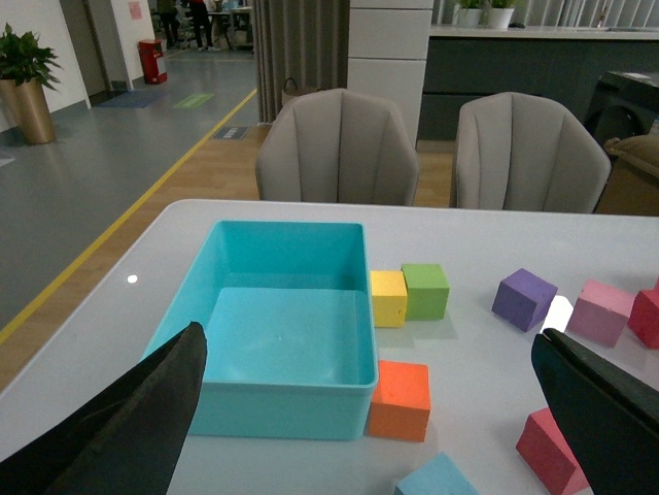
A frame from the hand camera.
The straight-line distance between the gripper tips and the orange cube is 0.346 m.
